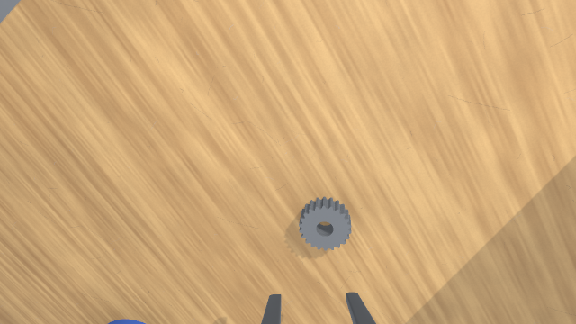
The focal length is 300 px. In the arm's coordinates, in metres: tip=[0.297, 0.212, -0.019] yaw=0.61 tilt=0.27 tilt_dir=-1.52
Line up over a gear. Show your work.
Gear: at (322, 231)
Going straight down, the gripper lands at: (317, 247)
Gap right in the image ≈ 0.003 m
Gap up in the image ≈ 0.009 m
Image right, in the arm's axes = (cos(yaw), sin(yaw)) = (cos(0.61), sin(0.61)) = (0.820, 0.573)
Image up, in the arm's axes = (-sin(yaw), cos(yaw)) = (-0.573, 0.820)
Move = gap right * image right + gap up * image up = 0.003 * (0.820, 0.573) + 0.009 * (-0.573, 0.820) = (-0.003, 0.009) m
Target = tip + move = (0.297, 0.212) + (-0.003, 0.009) = (0.294, 0.221) m
Distance to move = sqrt((-0.003)^2 + 0.009^2) = 0.009 m
Lined up before the move (within 0.02 m)? 0.009 < 0.02, so yes
